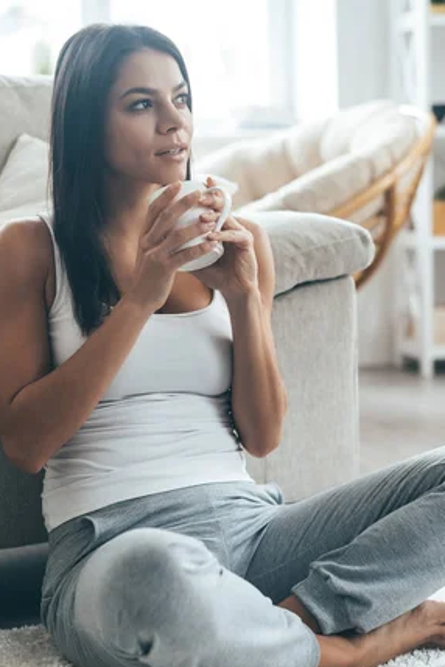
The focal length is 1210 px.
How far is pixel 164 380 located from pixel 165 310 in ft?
0.36

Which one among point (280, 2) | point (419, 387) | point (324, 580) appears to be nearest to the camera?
point (324, 580)

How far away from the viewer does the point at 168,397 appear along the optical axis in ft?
4.92

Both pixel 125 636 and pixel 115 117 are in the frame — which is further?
pixel 115 117

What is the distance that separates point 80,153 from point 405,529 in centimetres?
60

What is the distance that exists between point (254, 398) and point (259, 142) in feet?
6.69

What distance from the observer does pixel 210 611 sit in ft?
3.95

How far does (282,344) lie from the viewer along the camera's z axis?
2030 millimetres

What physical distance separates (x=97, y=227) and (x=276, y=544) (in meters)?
0.45

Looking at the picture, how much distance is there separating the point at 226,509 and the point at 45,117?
1.37m

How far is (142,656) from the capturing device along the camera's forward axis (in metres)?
1.23

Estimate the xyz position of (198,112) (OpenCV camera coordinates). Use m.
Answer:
(-0.09, -0.86, 4.68)

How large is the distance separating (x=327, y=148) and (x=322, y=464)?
1518 mm

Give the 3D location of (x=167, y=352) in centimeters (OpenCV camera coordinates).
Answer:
(-7, 2, 149)

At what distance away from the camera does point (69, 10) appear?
4.49 m

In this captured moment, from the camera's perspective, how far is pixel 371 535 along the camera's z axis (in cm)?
143

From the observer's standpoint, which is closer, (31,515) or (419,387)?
(31,515)

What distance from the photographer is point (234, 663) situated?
1.25m

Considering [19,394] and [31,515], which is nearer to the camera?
[19,394]

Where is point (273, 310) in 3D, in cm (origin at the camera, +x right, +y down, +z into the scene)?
(8, -4, 202)

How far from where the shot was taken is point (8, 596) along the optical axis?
1.90 metres

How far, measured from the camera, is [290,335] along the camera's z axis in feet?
6.67

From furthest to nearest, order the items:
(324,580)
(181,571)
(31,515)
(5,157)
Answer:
(5,157) > (31,515) > (324,580) > (181,571)
